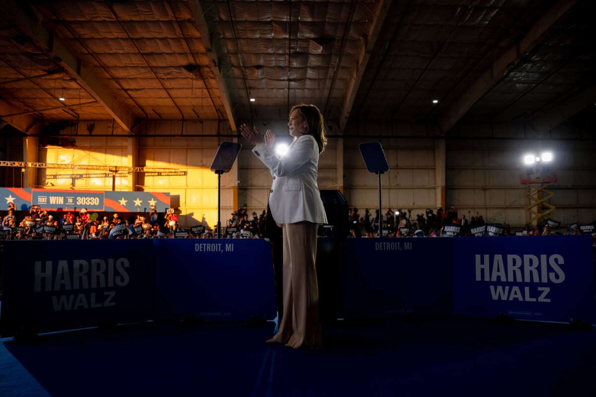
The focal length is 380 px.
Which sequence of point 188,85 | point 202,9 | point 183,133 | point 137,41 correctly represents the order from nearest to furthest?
point 202,9
point 137,41
point 188,85
point 183,133

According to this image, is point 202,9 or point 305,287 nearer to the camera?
point 305,287

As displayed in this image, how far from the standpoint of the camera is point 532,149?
68.6 ft

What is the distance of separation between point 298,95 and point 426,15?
732 centimetres

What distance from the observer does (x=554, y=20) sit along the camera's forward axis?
11.5 m

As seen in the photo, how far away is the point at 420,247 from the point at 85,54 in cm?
1494

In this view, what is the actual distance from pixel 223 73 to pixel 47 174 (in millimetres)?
11739

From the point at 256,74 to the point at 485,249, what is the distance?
13758 mm

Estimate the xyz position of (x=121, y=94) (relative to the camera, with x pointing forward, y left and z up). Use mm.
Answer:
(17547, 8156, 4820)

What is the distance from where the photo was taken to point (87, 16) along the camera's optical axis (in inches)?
473

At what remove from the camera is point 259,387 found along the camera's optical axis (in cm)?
202

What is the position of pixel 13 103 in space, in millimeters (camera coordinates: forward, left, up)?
(18219, 13700, 4551)

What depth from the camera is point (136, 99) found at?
59.1ft

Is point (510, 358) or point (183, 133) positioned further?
point (183, 133)

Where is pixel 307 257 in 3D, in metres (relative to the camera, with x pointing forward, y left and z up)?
(2.73, -0.07, -0.43)

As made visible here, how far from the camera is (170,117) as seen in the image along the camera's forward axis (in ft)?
66.7

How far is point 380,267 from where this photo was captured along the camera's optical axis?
392 cm

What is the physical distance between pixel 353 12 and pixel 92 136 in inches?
582

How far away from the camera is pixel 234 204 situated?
19.5m

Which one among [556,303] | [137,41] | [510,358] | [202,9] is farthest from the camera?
[137,41]

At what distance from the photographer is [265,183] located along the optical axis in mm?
20188

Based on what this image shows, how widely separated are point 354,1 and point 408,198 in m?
11.7
